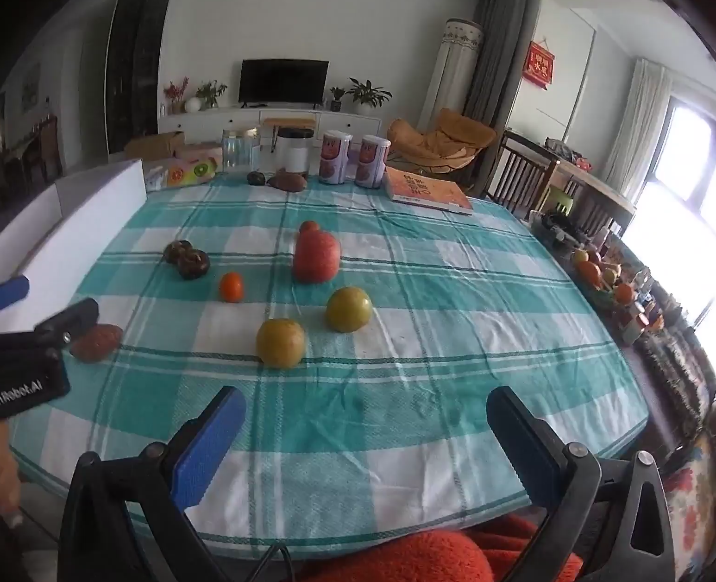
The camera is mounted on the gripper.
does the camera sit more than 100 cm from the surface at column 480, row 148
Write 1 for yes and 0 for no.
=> 1
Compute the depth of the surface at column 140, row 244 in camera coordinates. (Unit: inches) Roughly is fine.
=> about 15 in
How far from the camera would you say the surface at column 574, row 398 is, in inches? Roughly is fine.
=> about 11 in
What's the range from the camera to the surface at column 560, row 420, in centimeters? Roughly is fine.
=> about 26 cm
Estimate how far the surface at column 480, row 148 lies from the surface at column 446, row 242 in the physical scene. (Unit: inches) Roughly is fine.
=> about 79 in
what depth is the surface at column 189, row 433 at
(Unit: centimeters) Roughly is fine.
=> about 7 cm
